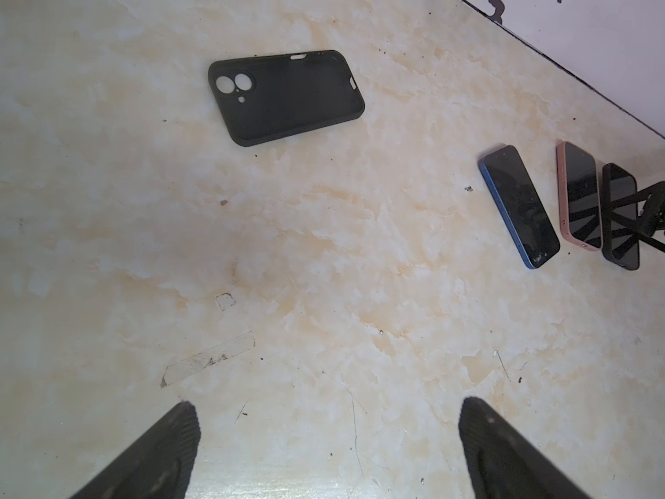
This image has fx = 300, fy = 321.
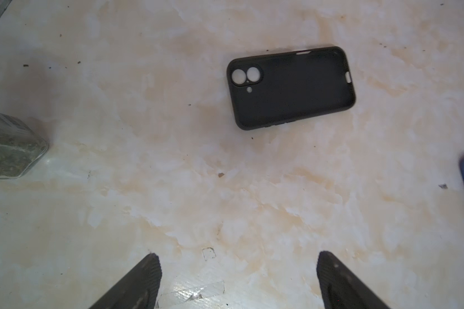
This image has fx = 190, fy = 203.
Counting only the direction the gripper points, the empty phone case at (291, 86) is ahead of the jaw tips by 17 centimetres.
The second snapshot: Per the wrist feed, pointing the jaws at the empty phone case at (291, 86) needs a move up.
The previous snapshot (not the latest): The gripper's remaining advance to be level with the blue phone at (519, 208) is 29 centimetres.
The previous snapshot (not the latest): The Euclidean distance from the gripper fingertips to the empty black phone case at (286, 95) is 28 centimetres.
